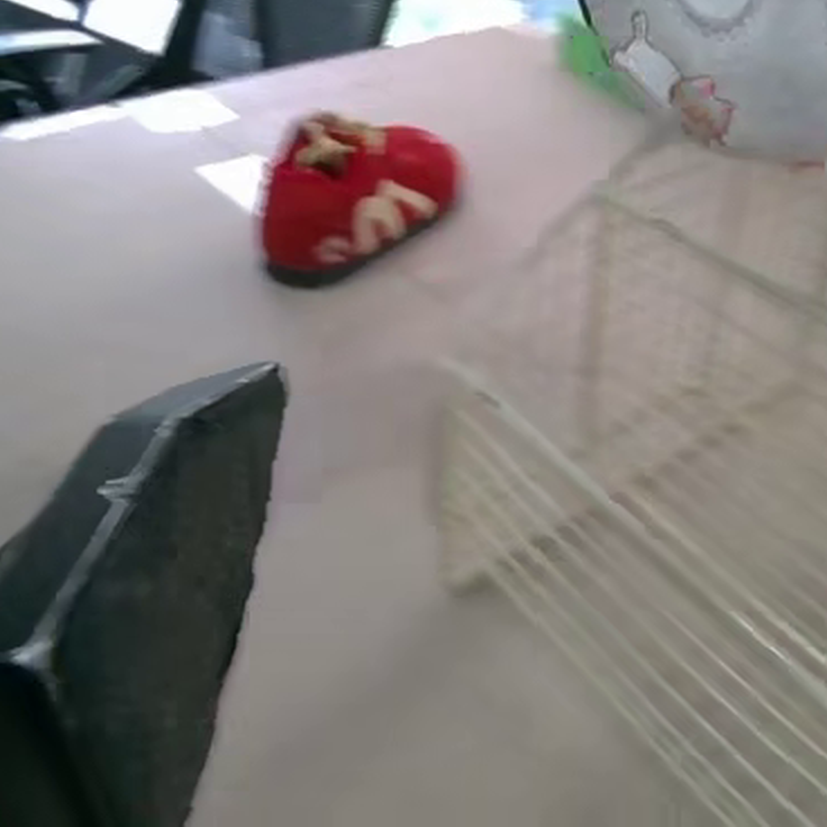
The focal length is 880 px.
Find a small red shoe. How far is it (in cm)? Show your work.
Position in the image: (353, 187)
Edge pixels: (266, 193), (439, 220)
Size in pixels = √((439 − 266)² + (220 − 193)²) = 175 px
Actual size ≈ 9.3 cm
Depth = focal length × actual size ÷ size in pixels = 880 × 9.3 ÷ 175 = 46.8 cm
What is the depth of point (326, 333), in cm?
43.3
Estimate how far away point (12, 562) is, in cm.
6.1
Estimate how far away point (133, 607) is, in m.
0.065
